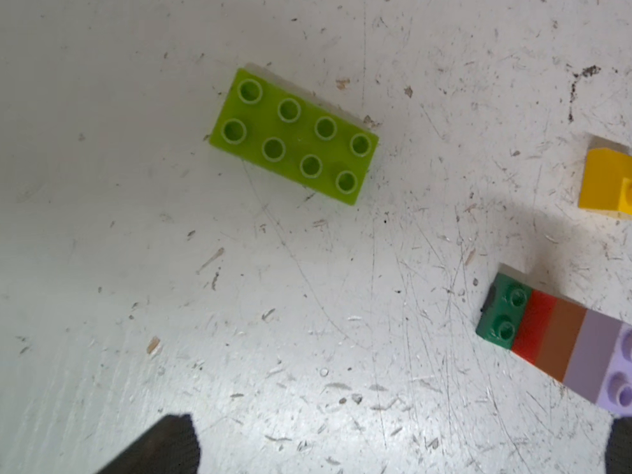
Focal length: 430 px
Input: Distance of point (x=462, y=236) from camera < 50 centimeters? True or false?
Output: True.
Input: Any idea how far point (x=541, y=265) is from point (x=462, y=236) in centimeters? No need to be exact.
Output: 5
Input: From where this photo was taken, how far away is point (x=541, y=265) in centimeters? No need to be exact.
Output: 21
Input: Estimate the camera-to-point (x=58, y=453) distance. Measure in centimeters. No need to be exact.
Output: 19
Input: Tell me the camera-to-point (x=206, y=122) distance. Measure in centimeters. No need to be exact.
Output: 18
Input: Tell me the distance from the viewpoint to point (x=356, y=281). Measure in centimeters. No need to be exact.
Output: 20
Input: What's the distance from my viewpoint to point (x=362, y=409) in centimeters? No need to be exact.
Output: 20
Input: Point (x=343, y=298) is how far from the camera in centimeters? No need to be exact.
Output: 20
